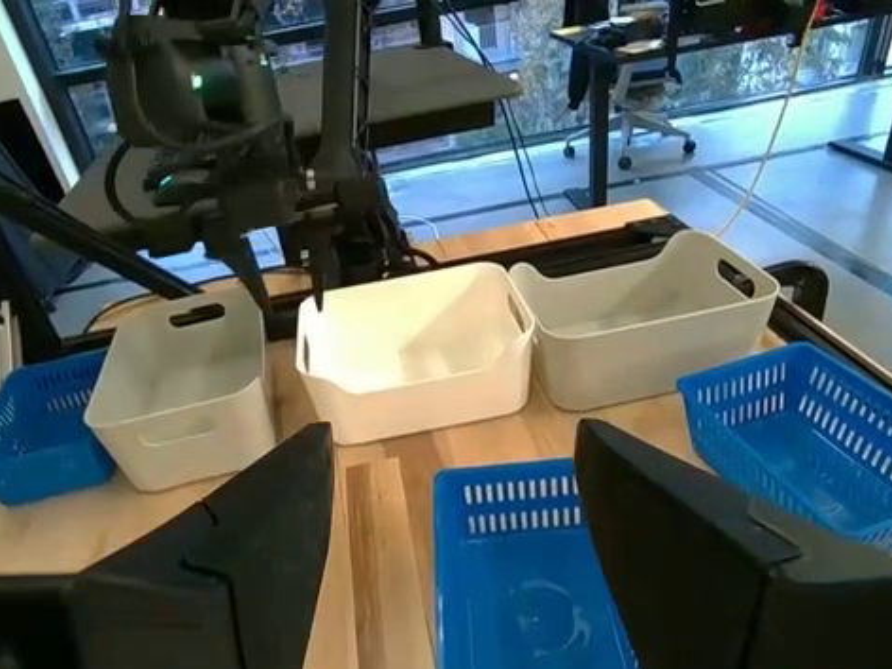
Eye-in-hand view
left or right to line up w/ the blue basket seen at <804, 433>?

Right

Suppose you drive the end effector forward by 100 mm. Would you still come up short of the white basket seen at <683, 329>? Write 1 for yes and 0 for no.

1

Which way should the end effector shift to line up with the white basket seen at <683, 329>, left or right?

Right

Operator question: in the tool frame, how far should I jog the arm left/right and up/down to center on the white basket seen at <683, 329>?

Right 203 mm, down 102 mm

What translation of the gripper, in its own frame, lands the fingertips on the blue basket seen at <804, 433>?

Right 285 mm, down 167 mm, forward 301 mm

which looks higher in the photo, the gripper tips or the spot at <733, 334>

The spot at <733, 334>

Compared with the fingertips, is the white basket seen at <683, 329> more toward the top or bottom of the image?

Top

